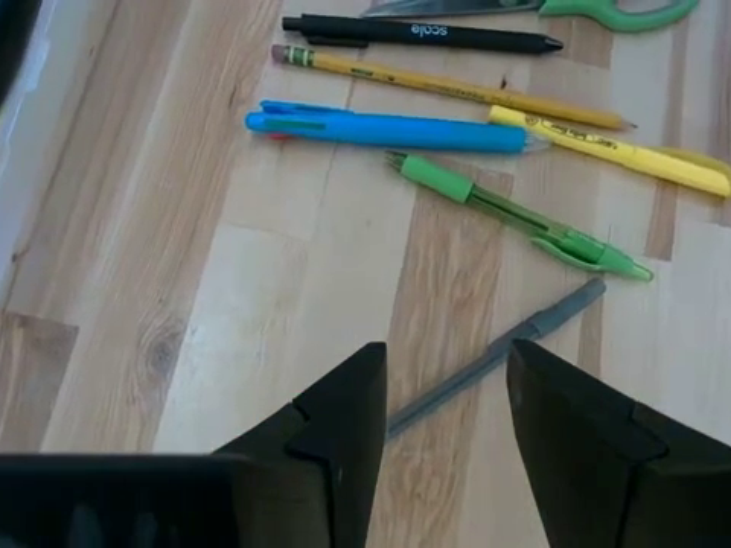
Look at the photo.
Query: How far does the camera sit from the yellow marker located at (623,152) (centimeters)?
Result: approx. 24.1 centimetres
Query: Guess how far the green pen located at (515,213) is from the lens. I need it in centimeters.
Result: approx. 23.5 centimetres
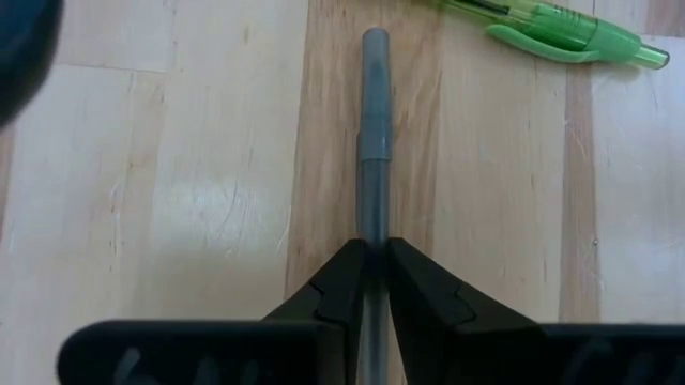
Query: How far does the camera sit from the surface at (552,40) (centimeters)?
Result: approx. 10.6 centimetres
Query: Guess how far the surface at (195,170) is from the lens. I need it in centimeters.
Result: approx. 10.3 centimetres
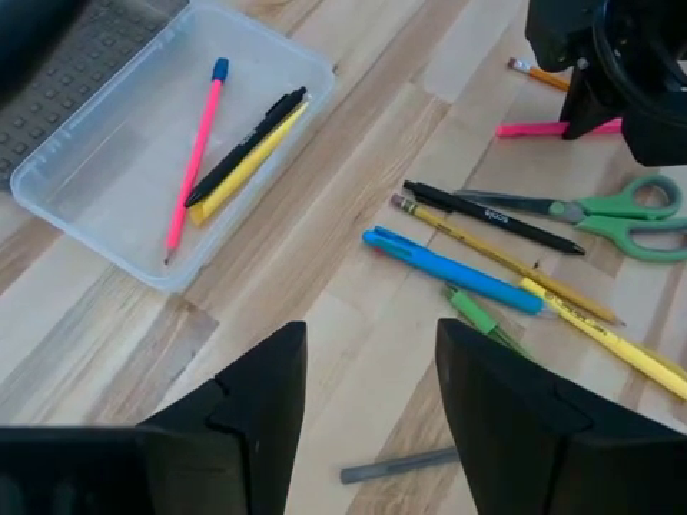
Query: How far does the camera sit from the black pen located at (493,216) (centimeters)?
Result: approx. 35.4 centimetres
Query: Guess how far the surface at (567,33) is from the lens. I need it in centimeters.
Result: approx. 28.6 centimetres
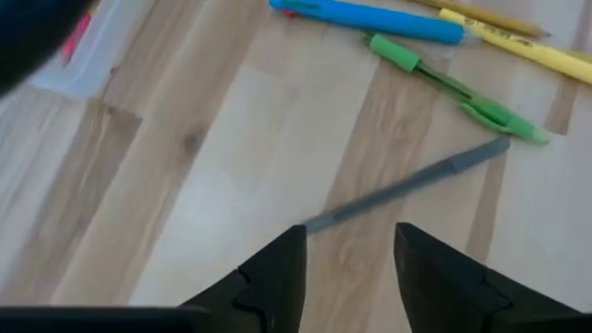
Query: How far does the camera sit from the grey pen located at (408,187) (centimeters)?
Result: approx. 22.3 centimetres
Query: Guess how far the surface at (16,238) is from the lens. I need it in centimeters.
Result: approx. 22.9 centimetres
